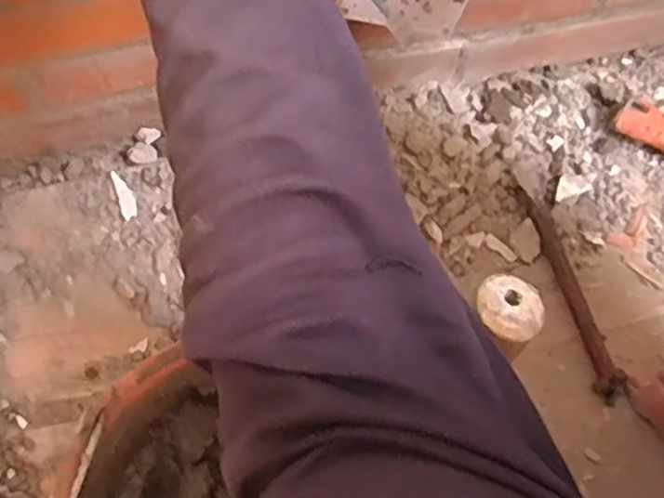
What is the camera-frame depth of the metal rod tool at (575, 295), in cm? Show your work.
Edge pixels: (522, 186), (608, 404)
Physical size parallel to the image plane ≈ 20.2 cm
Apparent size = √((608 - 522)² + (404 - 186)²) = 234 px
Focal length ≈ 710 px
Depth = focal length · physical size / apparent size = 710 · 20.2 / 234 = 61.3 cm
